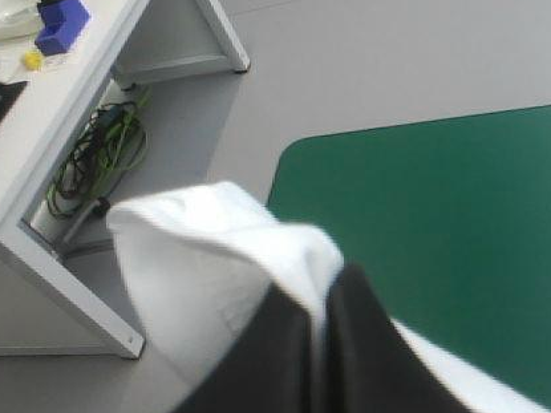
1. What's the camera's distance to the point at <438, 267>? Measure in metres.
about 0.60 m
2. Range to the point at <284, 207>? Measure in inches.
about 29 in
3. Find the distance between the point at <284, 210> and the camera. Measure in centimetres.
about 73 cm
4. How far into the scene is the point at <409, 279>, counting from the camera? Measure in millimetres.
about 608 mm
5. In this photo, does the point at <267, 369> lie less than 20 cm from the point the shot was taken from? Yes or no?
yes
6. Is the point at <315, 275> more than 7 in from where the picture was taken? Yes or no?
no
